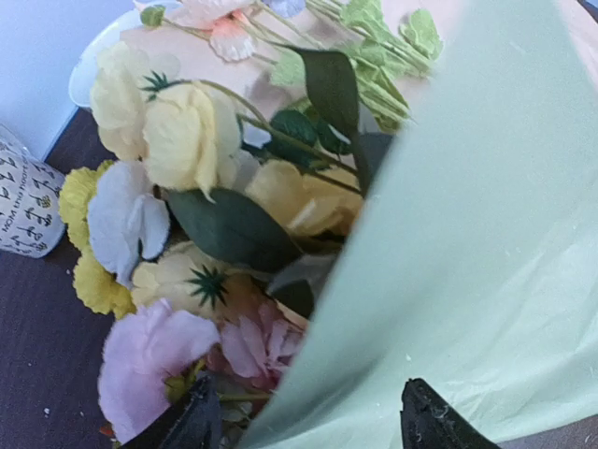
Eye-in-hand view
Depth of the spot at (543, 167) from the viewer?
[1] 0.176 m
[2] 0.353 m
1
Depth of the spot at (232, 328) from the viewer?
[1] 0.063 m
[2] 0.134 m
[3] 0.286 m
2
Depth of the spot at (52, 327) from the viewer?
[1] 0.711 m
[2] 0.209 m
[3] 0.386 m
2
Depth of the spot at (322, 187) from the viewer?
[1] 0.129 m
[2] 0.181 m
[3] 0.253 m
1
